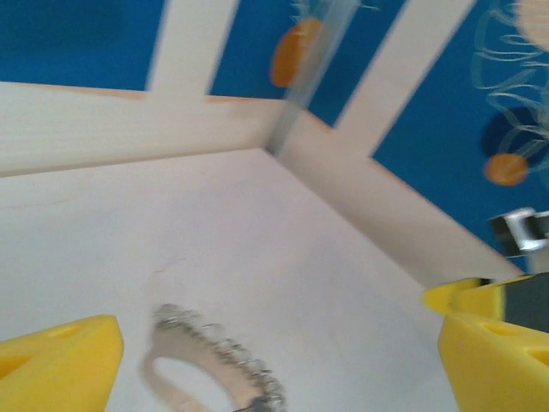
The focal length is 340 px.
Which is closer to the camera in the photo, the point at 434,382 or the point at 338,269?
the point at 434,382

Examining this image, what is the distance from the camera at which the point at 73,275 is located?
1.271 feet

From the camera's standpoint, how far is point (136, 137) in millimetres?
591

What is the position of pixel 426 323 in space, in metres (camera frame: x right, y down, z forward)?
(0.268, 0.208, 0.592)

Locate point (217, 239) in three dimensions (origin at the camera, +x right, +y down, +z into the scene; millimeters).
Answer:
(-91, 55, 535)

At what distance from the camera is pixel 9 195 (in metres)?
0.434

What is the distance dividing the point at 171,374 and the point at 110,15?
1.456ft

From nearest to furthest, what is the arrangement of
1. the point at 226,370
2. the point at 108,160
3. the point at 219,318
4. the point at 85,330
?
the point at 85,330, the point at 226,370, the point at 219,318, the point at 108,160

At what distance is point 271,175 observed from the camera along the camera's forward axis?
77.7 centimetres

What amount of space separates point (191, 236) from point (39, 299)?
211mm

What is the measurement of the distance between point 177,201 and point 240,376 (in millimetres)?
302

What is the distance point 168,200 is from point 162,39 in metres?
0.248

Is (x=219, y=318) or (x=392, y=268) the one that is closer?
(x=219, y=318)

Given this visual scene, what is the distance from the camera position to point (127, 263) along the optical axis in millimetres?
430

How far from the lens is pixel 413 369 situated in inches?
19.47

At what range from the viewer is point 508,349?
6.9 cm

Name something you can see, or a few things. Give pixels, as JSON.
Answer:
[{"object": "blurred keyring", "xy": [184, 348]}]

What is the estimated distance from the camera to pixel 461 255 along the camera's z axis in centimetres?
68.6
